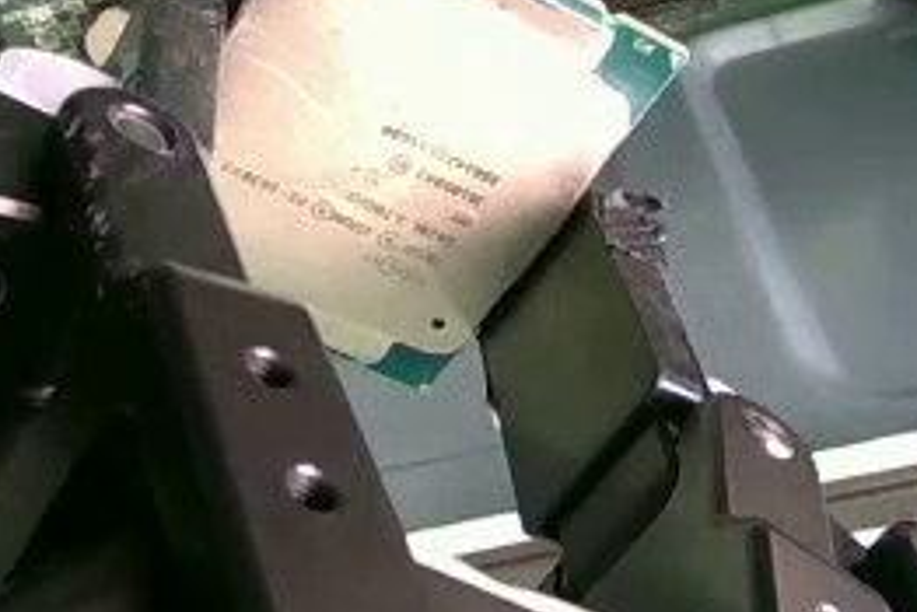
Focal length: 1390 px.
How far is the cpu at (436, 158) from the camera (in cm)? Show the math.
Physical span ~ 4.2 cm
Edge pixels: (225, 42), (557, 224)
Apparent span = sqrt((557 - 225)**2 + (224 - 42)**2) = 379 px
Depth = focal length * physical span / apparent span = 1390 * 4.2 / 379 = 15.4 cm
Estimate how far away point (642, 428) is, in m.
0.129
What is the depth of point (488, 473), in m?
0.247
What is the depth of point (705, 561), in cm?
10.5
